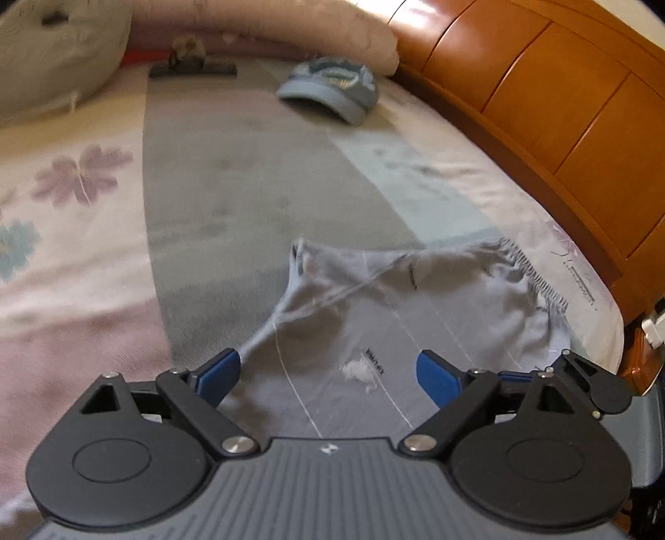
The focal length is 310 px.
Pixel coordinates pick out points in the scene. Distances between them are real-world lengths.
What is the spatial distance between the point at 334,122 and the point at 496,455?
47.6 centimetres

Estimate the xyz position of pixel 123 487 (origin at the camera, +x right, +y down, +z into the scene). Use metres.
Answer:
(-0.039, 0.040, 0.039)

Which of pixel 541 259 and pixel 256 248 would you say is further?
pixel 541 259

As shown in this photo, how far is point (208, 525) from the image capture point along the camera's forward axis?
36mm

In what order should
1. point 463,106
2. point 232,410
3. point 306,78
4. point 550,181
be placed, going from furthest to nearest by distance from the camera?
1. point 463,106
2. point 550,181
3. point 306,78
4. point 232,410

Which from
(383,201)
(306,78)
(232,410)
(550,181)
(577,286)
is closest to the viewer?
(232,410)

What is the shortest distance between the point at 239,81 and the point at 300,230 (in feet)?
1.261

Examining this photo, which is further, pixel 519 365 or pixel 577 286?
pixel 577 286

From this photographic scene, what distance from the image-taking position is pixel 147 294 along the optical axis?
17.6 cm

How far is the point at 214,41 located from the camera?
0.500m

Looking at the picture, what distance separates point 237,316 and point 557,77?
0.837 m

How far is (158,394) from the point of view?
0.277ft

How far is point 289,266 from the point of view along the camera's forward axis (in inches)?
8.78

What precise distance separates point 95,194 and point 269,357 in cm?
21.4

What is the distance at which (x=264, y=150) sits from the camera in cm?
32.0

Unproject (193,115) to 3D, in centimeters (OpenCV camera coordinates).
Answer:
(-17.4, -21.0, 32.9)

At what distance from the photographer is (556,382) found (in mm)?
78

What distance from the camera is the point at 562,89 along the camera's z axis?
465 mm

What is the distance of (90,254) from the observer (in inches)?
6.90

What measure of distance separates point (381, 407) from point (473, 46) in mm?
939

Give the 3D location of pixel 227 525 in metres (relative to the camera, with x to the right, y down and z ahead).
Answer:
(-0.017, 0.040, 0.037)

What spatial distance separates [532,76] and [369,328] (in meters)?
0.782

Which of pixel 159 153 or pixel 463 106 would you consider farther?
pixel 463 106
